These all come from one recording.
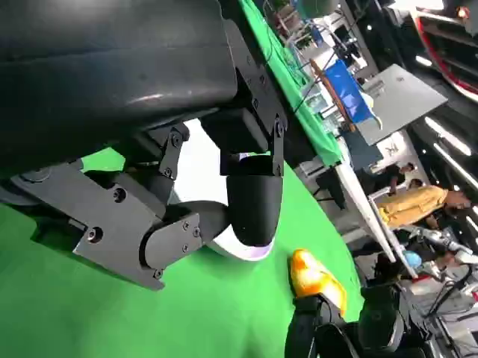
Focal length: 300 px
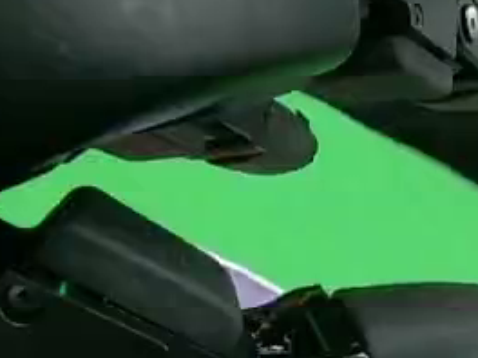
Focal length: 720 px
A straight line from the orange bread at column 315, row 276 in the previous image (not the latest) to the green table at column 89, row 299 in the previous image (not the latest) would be 29.4 cm long.
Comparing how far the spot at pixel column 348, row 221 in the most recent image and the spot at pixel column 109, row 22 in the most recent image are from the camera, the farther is the spot at pixel column 348, row 221 in the most recent image.
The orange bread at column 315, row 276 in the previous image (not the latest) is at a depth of 38.5 cm.
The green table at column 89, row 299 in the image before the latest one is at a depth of 16.0 cm.
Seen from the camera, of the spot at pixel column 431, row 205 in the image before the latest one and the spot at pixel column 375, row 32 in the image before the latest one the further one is the spot at pixel column 375, row 32 in the image before the latest one.
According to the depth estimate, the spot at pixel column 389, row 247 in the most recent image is 41.2 cm from the camera.
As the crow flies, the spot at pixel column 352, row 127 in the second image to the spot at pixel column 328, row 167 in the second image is 6.8 cm.
